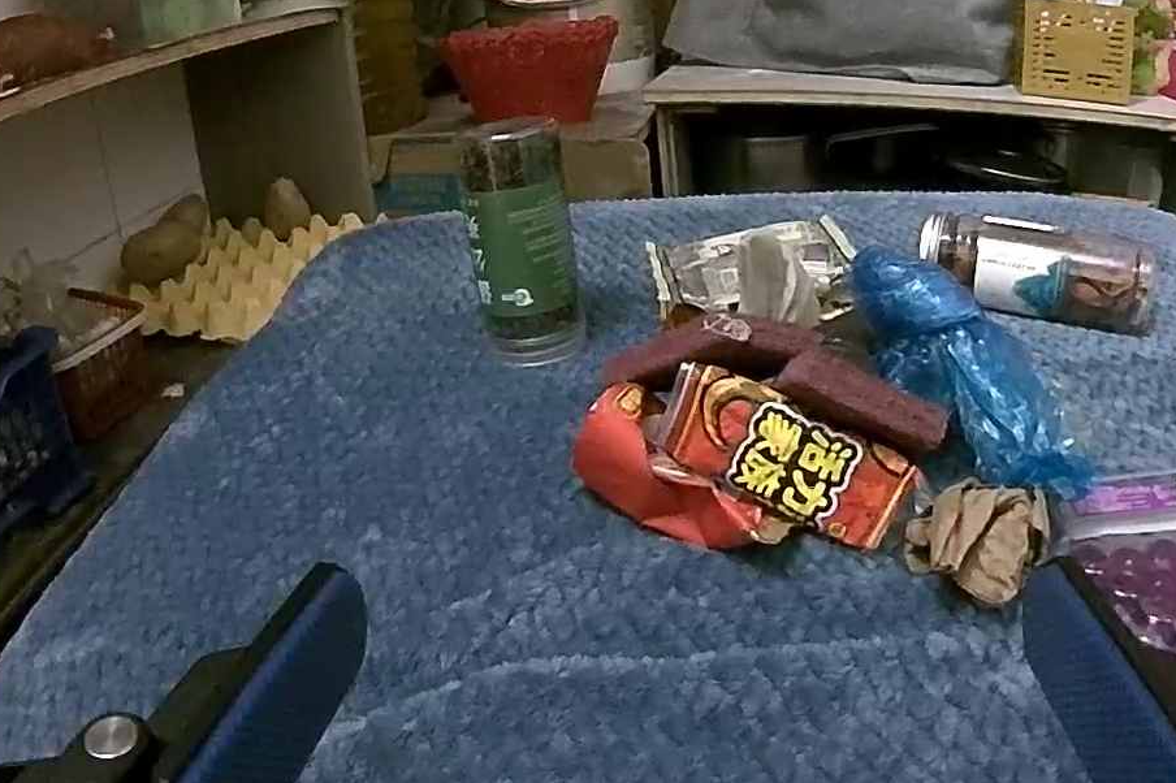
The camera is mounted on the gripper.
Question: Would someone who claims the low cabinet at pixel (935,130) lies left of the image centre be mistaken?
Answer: yes

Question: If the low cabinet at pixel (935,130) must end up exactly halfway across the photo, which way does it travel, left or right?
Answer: left

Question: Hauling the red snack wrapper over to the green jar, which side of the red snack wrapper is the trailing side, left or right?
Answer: right

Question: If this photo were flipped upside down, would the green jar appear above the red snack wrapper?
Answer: no

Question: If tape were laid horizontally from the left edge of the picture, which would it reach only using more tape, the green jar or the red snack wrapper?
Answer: the red snack wrapper

